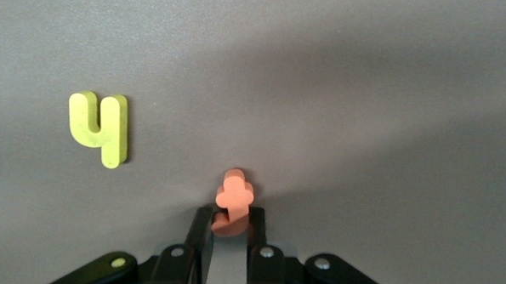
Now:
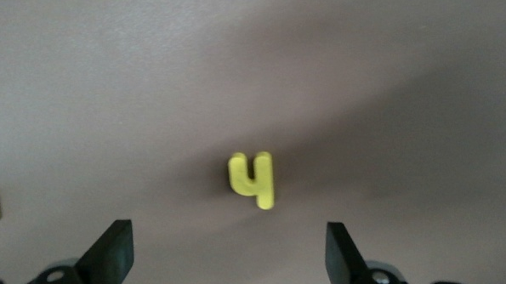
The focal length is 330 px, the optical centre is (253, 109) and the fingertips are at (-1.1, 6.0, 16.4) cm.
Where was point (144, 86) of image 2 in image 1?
out of view
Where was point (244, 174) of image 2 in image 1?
[86, 118]
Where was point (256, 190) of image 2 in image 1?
[101, 141]
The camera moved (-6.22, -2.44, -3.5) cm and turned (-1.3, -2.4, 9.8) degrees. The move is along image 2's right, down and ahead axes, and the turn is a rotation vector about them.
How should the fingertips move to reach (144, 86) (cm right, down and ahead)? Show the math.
In image 1: out of view, so can't triangulate
Depth by eye ~ 18.4 cm
Right of the camera = (x - centre x) * depth / focal length = (144 - 253) * 18.4 / 330 = -6.1 cm
Down from the camera = (y - centre y) * depth / focal length = (86 - 109) * 18.4 / 330 = -1.3 cm
From the fingertips = (right, down, depth) - fingertips = (-6.1, -1.3, 18.4) - (-1.1, 6.0, 16.4) = (-5.0, -7.3, 2.0) cm
Between the fingers? no
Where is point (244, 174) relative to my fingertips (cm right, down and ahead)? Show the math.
In image 1: (86, 118)
Lens distortion: small
Without the rotation = (86, 118) rotated by (1.3, 2.4, -9.8) degrees = (106, 137)
Shift in x = 106 - 244 = -138 px
Pixels from centre = 106 - 253 = -147 px
Depth = (focal length * move right - pixels from centre * move ahead) / shift = (330 * (-6.22) - (-147) * (-3.5)) / (-138) = (-2052.6 - 514.5) / (-138) = -2567.1 / (-138) = 18.6 cm
Right of the camera = (x - centre x) * depth / focal length = (244 - 253) * 18.6 / 330 = -0.5 cm
Down from the camera = (y - centre y) * depth / focal length = (174 - 109) * 18.6 / 330 = 3.7 cm
From the fingertips = (right, down, depth) - fingertips = (-0.5, 3.7, 18.6) - (-1.1, 6.0, 16.4) = (0.6, -2.3, 2.2) cm
Between the fingers? no
